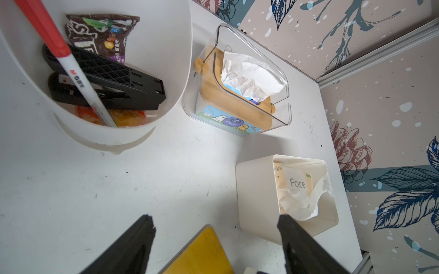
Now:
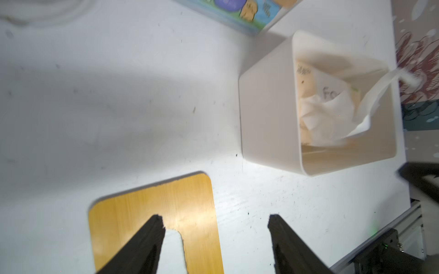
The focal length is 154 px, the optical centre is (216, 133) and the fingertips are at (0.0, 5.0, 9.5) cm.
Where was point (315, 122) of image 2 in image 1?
[287, 205]
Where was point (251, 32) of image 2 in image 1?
[243, 134]
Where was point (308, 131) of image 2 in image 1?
[284, 210]
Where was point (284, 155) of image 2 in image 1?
[268, 229]
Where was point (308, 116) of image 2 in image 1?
[283, 200]
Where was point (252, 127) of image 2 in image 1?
[247, 206]
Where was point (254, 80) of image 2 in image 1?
[248, 173]
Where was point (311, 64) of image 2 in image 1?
[281, 163]
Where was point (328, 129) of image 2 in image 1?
[295, 211]
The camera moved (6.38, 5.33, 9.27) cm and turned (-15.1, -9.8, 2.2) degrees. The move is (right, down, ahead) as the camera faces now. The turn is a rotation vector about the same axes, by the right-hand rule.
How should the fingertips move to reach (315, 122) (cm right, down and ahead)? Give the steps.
Match in image 1: (287, 205)
Lens distortion: small, but non-square pixels can throw off triangulation
Depth by eye ~ 17.3 cm
Right of the camera = (x - centre x) * depth / focal length = (315 - 216) * 17.3 / 154 = 11.1 cm
Down from the camera = (y - centre y) * depth / focal length = (122 - 133) * 17.3 / 154 = -1.2 cm
Offset = (right, down, depth) - fingertips = (11.1, -1.2, 17.3) - (0.0, 5.0, 9.5) = (11.1, -6.2, 7.8) cm
Between the fingers? no
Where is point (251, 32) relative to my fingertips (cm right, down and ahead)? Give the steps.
Match in image 1: (243, 134)
Lens distortion: small, but non-square pixels can throw off triangulation
Depth by eye ~ 23.3 cm
Right of the camera ~ 5.3 cm
Down from the camera ~ -14.4 cm
Offset = (right, down, depth) - fingertips = (5.3, -14.4, 23.3) - (0.0, 5.0, 9.5) = (5.3, -19.4, 13.8) cm
Between the fingers? no
